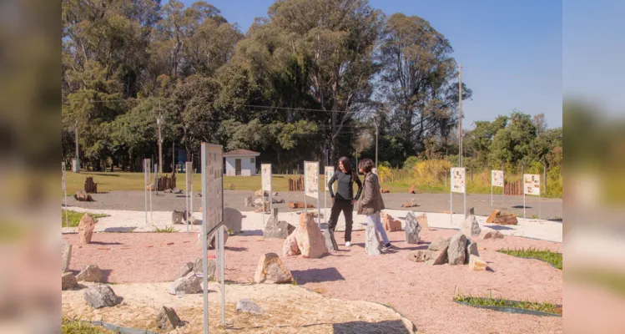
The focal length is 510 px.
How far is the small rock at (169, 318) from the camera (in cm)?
438.7
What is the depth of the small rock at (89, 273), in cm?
628.5
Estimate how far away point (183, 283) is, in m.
5.69
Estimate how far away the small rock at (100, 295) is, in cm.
504.7
